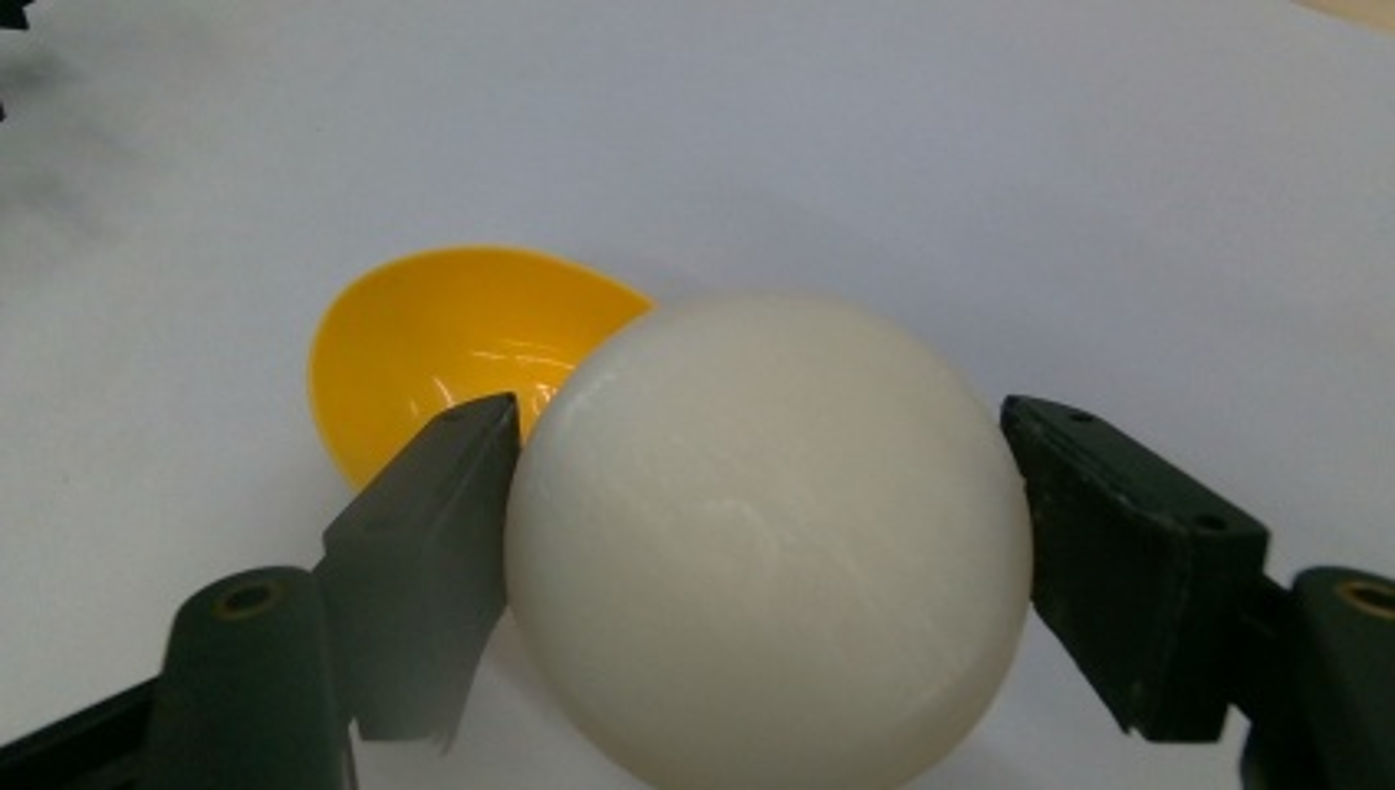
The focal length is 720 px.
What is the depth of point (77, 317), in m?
0.264
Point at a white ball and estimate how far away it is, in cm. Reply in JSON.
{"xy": [771, 531], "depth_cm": 7.4}
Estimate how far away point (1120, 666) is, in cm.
7.3
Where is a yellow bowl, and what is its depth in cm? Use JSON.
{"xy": [462, 324], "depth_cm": 19.5}
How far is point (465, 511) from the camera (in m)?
0.075
